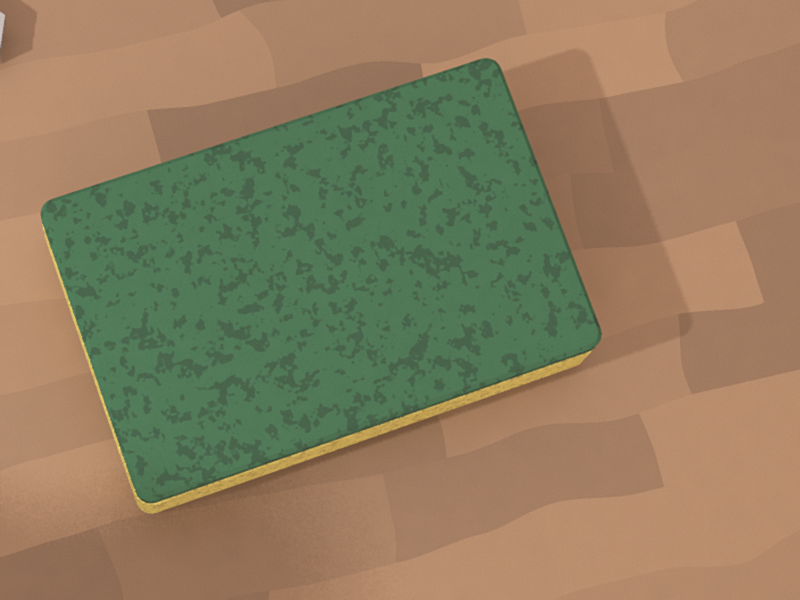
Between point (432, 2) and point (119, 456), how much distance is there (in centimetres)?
13.3

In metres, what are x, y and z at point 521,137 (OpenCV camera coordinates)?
(0.028, -0.037, 0.558)

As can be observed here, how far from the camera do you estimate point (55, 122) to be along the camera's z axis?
57.5cm

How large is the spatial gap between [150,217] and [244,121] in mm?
45

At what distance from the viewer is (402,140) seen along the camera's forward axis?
0.555m

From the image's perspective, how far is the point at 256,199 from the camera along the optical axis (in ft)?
1.801

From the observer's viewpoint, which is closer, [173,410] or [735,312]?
[173,410]

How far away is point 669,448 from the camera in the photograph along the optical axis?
572 millimetres

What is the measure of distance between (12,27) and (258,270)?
3.52 inches

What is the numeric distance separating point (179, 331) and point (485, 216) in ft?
0.242

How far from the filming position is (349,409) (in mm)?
541

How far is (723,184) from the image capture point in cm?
58.7

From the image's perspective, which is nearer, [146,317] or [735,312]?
[146,317]

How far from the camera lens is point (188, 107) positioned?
578 millimetres

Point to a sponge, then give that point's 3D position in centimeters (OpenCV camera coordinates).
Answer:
[319,283], at (-1.8, -0.4, 54.6)

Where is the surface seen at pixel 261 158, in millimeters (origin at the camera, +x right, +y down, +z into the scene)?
(-31, -32, 551)

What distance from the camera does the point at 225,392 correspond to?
539 mm
